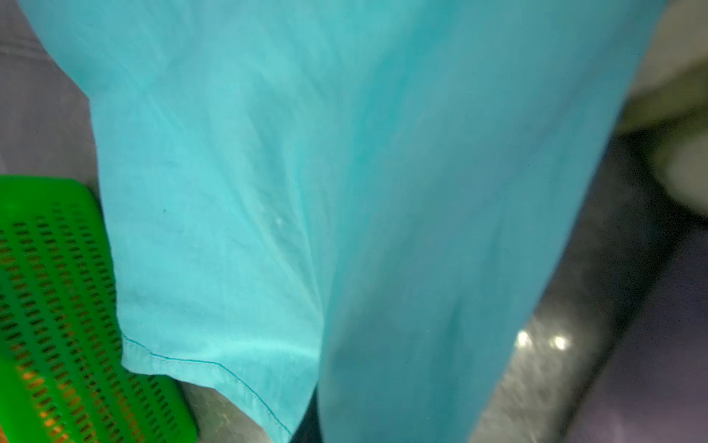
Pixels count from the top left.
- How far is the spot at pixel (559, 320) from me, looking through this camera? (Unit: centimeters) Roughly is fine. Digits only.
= 9
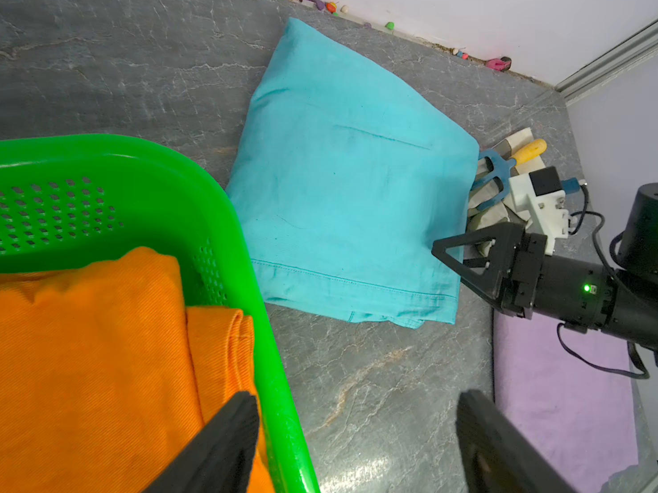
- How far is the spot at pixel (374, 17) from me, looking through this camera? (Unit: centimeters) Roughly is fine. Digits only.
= 43
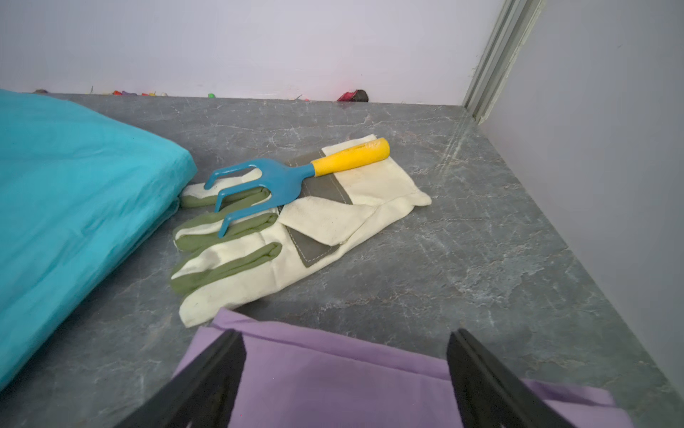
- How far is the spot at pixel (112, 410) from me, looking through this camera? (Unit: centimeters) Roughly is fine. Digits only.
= 15
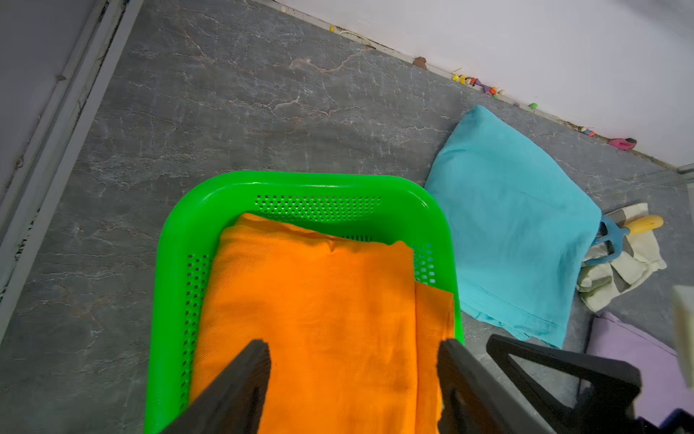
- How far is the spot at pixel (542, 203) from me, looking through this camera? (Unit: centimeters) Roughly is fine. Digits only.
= 37
